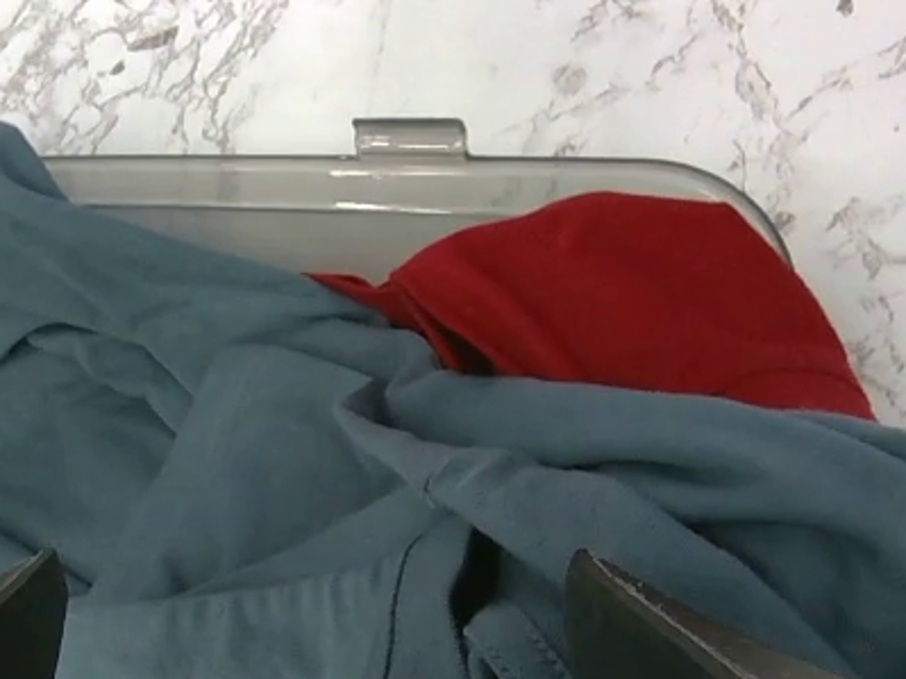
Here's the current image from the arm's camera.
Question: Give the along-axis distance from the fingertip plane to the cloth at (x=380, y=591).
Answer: About 1.1 in.

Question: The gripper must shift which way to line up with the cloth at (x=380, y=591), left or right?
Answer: Right.

